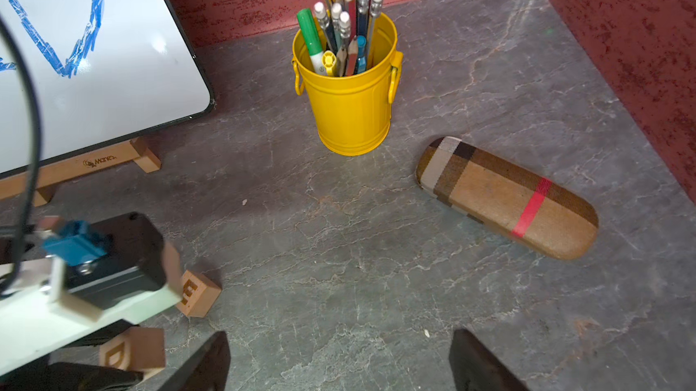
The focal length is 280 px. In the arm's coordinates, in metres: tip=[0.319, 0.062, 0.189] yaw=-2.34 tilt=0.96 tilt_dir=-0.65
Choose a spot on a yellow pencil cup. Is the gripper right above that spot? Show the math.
Yellow pencil cup: pixel (348, 91)
Spot straight below the gripper: (370, 350)
Error right in the picture ~ -0.005 m
Error up in the picture ~ 0.190 m
Picture right, in the arm's axes = (cos(yaw), sin(yaw)) = (cos(-2.34), sin(-2.34)) = (-0.696, -0.718)
Picture up, in the arm's axes = (-sin(yaw), cos(yaw)) = (0.718, -0.696)
Move = error right * picture right + error up * picture up = -0.005 * (-0.696, -0.718) + 0.190 * (0.718, -0.696) = (0.140, -0.129) m
Target = tip + move = (0.319, 0.062) + (0.140, -0.129) = (0.459, -0.067) m
Length of the move = sqrt(0.140**2 + (-0.129)**2) = 0.190 m
Lined up (within 0.02 m)? 0.190 >= 0.02, so no
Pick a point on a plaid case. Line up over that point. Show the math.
Plaid case: pixel (507, 198)
Spot straight below the gripper: (370, 350)
Error right in the picture ~ 0.130 m
Error up in the picture ~ 0.116 m
Picture right, in the arm's axes = (cos(yaw), sin(yaw)) = (cos(-2.34), sin(-2.34)) = (-0.696, -0.718)
Picture up, in the arm's axes = (-sin(yaw), cos(yaw)) = (0.718, -0.696)
Move = error right * picture right + error up * picture up = 0.130 * (-0.696, -0.718) + 0.116 * (0.718, -0.696) = (-0.007, -0.174) m
Target = tip + move = (0.319, 0.062) + (-0.007, -0.174) = (0.312, -0.112) m
Length of the move = sqrt((-0.007)**2 + (-0.174)**2) = 0.174 m
Lined up already (within 0.02 m)? 0.174 >= 0.02, so no
